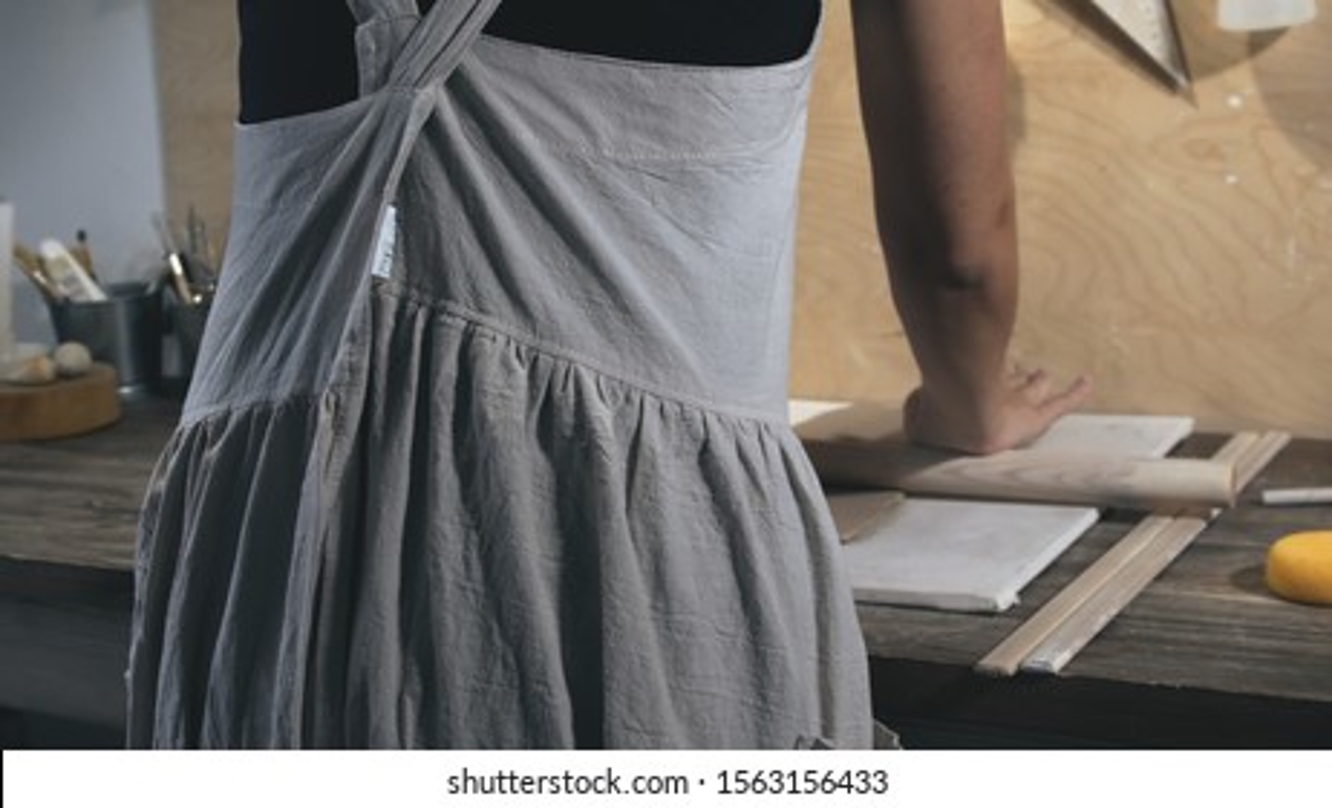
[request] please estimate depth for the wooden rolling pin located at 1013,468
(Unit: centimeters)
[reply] about 236.4cm
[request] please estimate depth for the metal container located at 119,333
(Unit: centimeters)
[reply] about 305.2cm
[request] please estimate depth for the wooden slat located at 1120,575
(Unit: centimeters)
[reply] about 216.2cm
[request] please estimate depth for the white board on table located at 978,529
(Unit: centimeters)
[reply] about 229.5cm
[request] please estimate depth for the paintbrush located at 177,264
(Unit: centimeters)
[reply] about 304.8cm
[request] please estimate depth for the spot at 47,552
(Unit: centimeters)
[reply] about 232.6cm
